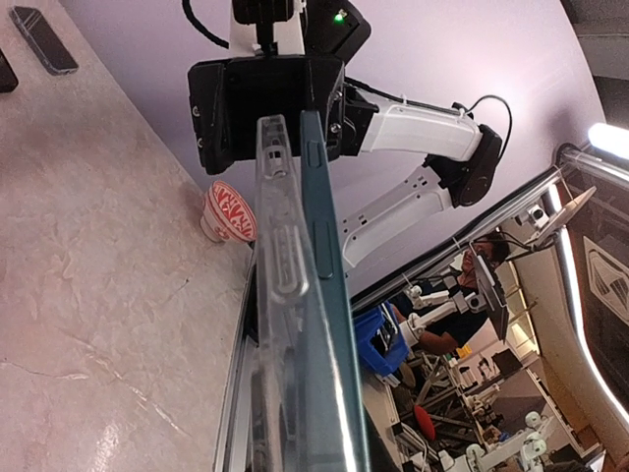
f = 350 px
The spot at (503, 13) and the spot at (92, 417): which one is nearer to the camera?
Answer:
I'd say the spot at (92, 417).
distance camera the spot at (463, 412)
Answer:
Maybe 121.8 inches.
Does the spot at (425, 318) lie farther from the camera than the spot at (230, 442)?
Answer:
Yes
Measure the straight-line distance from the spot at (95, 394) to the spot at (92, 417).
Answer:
Around 0.8 inches, point to point.
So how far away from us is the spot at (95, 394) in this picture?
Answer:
It's about 8.3 inches away.
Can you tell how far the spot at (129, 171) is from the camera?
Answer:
16.8 inches from the camera.
